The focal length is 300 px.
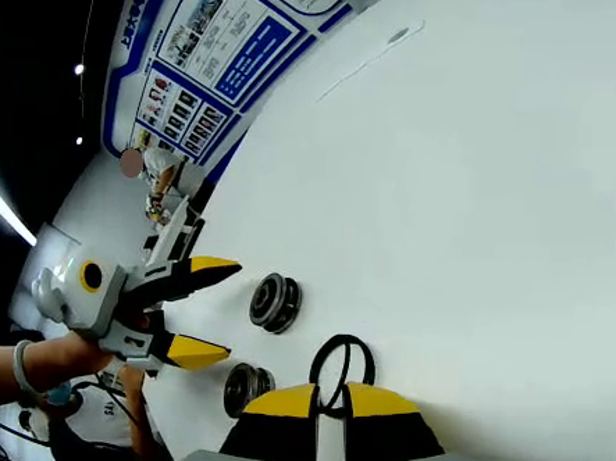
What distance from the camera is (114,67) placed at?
238.7 centimetres

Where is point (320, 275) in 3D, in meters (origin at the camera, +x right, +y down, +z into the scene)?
(0.009, 0.031, 0.204)

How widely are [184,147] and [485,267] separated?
381.6 cm

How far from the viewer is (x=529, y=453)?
54 mm

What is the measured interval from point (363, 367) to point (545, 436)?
94 millimetres

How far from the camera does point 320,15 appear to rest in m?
1.743

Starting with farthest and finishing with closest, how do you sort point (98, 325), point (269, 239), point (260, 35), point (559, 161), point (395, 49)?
1. point (260, 35)
2. point (395, 49)
3. point (269, 239)
4. point (98, 325)
5. point (559, 161)

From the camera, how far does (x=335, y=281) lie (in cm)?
18.7

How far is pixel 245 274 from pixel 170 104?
3227mm

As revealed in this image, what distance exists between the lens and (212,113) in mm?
2816

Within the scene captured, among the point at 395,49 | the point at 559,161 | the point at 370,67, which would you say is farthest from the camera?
the point at 370,67

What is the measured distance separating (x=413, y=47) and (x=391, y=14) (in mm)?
314

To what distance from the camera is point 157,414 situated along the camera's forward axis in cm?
35.3

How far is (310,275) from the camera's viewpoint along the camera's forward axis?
0.701ft

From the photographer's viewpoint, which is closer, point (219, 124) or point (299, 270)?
point (299, 270)

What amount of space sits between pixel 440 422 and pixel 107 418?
77.6cm

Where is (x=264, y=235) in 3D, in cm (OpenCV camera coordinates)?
(-4.9, 0.5, 33.0)

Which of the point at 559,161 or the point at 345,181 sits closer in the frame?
the point at 559,161

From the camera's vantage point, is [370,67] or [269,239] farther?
[370,67]

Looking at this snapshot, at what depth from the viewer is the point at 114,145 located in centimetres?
361.8

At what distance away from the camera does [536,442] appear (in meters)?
0.054

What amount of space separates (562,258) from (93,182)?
501.9 centimetres

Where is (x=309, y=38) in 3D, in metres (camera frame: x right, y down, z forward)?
(-0.018, -1.491, 1.929)
